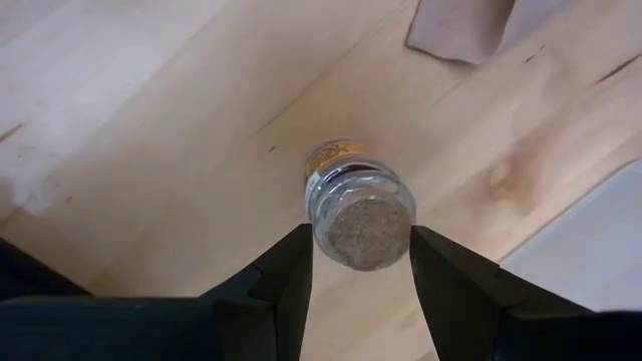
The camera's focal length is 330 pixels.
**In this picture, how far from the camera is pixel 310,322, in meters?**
0.199

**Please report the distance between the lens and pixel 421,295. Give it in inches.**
3.7

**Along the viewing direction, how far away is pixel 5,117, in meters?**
0.138

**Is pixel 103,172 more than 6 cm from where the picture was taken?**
yes

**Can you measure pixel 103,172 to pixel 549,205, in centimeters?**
23.9

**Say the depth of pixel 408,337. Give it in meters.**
0.215

